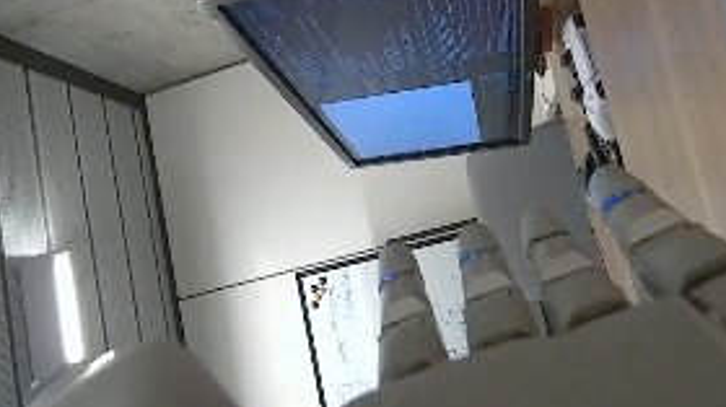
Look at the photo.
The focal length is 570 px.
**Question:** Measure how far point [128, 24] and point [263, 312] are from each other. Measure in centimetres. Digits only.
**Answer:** 116.2

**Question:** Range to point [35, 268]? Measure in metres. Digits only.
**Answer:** 1.778

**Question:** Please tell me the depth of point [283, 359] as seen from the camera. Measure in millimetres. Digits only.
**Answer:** 2406

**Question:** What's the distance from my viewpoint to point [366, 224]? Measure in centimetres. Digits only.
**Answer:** 236.0

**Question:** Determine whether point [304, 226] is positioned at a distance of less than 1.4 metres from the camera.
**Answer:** No

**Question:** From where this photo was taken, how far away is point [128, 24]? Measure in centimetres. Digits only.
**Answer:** 203.4

